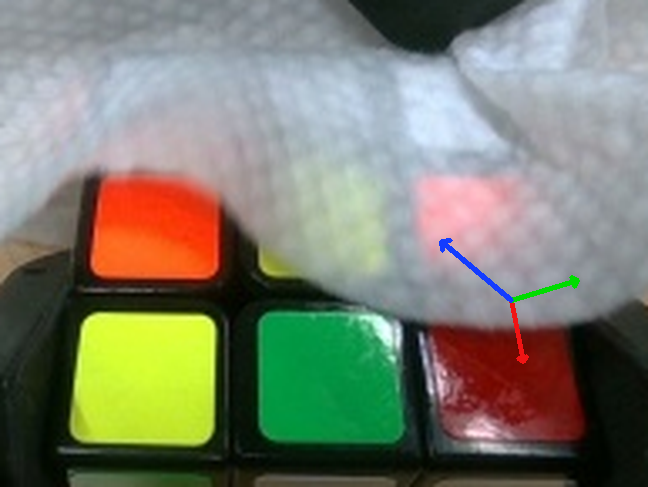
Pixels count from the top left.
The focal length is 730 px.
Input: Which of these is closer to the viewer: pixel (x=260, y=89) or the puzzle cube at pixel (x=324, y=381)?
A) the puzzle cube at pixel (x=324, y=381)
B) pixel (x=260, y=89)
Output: A
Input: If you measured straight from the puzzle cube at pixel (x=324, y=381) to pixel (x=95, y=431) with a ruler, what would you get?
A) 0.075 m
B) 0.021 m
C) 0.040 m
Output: B
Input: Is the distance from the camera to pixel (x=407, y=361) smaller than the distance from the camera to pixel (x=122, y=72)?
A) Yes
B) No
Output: A
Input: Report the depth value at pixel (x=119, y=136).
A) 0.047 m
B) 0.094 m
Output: B
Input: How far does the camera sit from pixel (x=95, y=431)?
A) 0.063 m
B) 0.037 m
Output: A
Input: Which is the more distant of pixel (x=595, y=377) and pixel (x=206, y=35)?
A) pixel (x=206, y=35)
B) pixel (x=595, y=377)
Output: A
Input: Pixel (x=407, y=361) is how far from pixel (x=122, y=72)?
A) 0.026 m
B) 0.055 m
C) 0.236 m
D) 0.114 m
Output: B
